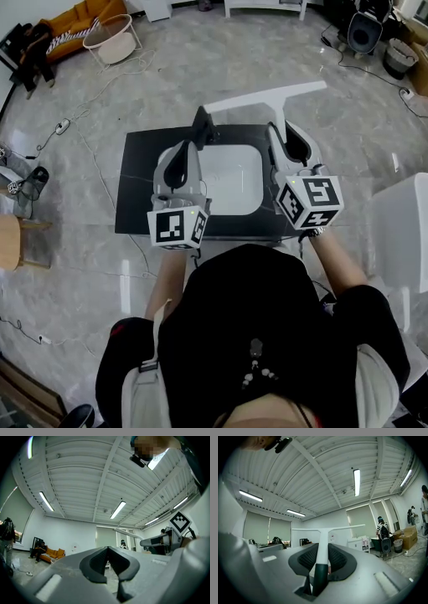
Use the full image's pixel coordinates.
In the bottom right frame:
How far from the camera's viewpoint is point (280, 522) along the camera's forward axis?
2.88 metres

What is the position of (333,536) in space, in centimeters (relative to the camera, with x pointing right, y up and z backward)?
(51.4, -97.7, -261.8)

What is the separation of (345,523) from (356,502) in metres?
1.32

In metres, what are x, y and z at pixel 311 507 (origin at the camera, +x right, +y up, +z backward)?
(-0.754, 0.657, -2.731)

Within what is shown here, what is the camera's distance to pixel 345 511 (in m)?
2.84

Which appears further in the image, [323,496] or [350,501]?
[350,501]

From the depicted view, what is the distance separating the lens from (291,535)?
10.781 feet

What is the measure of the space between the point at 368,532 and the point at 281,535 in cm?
541.4

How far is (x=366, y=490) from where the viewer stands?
1687mm

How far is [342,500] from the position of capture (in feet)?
7.97

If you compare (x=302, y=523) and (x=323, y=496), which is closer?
(x=323, y=496)

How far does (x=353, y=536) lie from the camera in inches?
92.68

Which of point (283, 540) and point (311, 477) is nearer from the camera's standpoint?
point (311, 477)

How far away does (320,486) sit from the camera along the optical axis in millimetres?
1518

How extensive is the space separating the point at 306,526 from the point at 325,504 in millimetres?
2604

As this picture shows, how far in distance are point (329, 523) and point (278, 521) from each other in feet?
11.95

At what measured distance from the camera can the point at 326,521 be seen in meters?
3.27
